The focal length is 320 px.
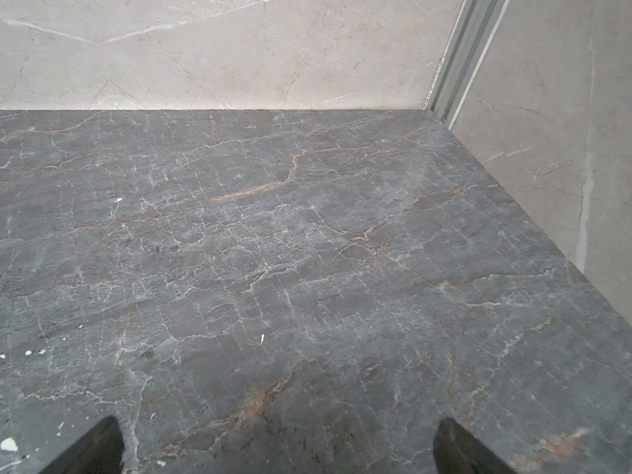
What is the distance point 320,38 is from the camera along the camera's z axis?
403 millimetres

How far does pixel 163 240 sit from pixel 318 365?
14.9 centimetres

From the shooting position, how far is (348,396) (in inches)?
7.12

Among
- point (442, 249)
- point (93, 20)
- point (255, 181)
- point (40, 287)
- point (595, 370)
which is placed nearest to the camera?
point (40, 287)

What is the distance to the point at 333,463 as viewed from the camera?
15.7cm

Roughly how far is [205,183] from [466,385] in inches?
10.00

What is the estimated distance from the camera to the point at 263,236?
0.255 metres

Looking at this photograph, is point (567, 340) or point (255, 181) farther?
point (255, 181)

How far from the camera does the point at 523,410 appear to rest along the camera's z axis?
0.193 m

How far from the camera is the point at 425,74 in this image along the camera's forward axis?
47.2 cm

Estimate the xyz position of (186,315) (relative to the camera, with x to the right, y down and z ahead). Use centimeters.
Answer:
(-8.6, 4.9, 19.7)

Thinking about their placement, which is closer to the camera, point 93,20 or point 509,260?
point 509,260

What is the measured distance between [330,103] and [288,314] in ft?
1.113

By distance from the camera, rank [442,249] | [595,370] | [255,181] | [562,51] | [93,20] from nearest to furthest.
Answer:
[595,370]
[442,249]
[255,181]
[93,20]
[562,51]

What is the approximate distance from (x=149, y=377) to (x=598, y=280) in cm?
39.1

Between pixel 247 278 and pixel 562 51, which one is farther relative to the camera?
pixel 562 51

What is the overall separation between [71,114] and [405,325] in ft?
1.343

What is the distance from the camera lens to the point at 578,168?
34.3 cm

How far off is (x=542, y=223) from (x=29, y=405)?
463 millimetres

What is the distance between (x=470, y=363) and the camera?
0.208 m

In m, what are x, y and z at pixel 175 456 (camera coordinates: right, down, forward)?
(-0.070, 0.103, 0.145)

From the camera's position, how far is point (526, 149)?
391 mm

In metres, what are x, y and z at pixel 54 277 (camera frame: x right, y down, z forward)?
(-0.184, 0.026, 0.200)
